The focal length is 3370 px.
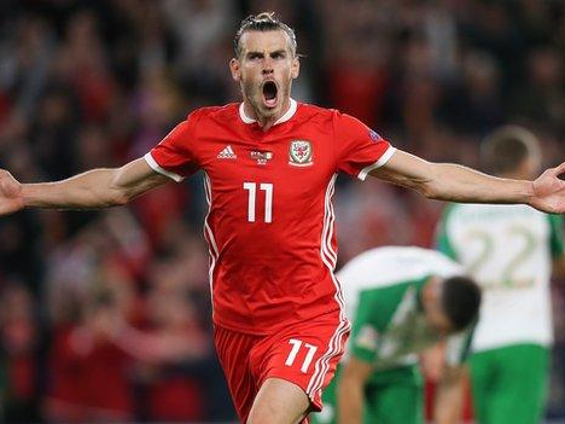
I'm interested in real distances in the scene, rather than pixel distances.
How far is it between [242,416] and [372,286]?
9.95ft

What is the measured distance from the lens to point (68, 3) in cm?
3268

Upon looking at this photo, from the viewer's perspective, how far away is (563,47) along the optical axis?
112ft

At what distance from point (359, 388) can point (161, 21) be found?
14282 millimetres

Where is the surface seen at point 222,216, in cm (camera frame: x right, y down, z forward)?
(-28, 2, 1593)

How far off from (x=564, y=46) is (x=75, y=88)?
217 inches

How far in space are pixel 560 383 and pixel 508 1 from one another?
5.96 meters

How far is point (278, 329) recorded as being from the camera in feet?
52.1

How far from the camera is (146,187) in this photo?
16.3m

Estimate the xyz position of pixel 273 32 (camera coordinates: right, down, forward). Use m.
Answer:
(-0.04, -0.84, 15.81)

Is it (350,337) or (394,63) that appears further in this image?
(394,63)

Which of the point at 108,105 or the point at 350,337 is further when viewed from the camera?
the point at 108,105

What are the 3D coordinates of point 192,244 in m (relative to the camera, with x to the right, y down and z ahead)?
(-0.80, 0.29, 29.94)

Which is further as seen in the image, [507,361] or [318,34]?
[318,34]

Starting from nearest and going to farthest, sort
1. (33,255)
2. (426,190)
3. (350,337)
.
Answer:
(426,190) < (350,337) < (33,255)

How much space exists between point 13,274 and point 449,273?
1043 cm

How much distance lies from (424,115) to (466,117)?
475 mm

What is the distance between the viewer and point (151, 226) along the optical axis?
3045 cm

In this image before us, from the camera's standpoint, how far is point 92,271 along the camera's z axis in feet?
94.1

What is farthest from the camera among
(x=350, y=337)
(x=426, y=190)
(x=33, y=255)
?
(x=33, y=255)

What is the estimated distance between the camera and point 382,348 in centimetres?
1938

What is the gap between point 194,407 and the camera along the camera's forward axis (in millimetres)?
28201

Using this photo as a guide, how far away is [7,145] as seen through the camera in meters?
30.1
